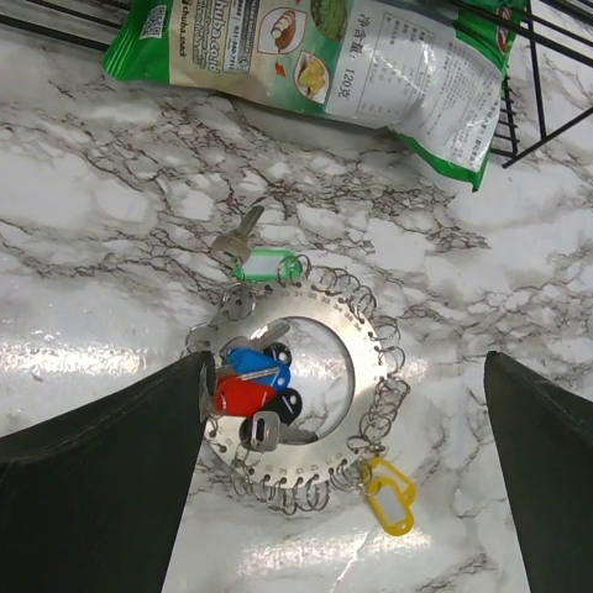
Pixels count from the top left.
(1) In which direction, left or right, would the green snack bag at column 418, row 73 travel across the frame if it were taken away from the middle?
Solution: right
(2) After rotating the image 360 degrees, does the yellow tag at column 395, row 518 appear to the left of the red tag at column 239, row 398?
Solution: no
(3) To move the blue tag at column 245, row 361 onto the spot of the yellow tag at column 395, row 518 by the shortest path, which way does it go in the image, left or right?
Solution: right
